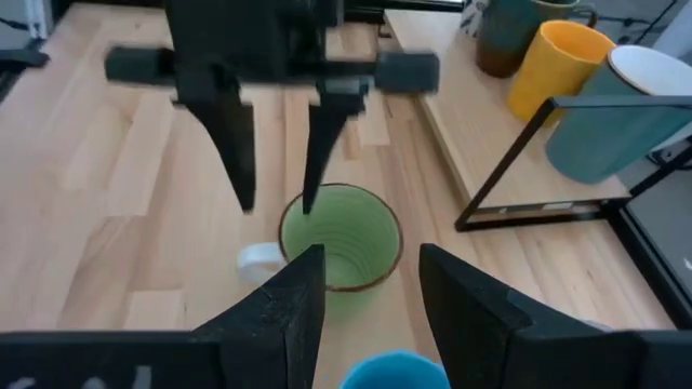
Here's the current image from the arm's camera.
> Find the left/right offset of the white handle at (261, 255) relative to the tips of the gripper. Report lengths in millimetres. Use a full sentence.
In the left-right direction, the white handle at (261, 255) is displaced from the claw by 72 millimetres to the left.
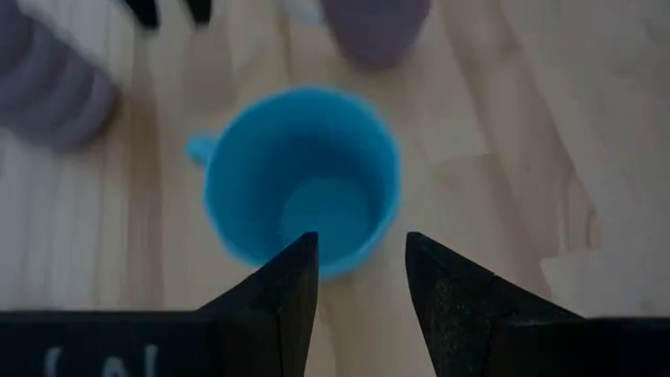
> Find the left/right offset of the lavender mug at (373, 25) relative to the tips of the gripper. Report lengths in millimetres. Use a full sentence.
In the left-right direction, the lavender mug at (373, 25) is displaced from the claw by 12 millimetres to the right.
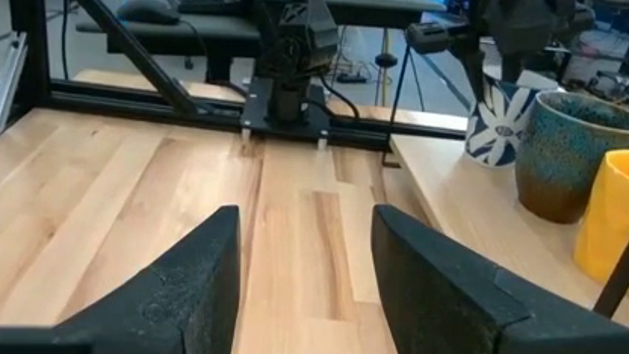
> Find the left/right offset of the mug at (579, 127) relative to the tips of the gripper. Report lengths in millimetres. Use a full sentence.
In the left-right direction, the mug at (579, 127) is displaced from the claw by 277 millimetres to the right.
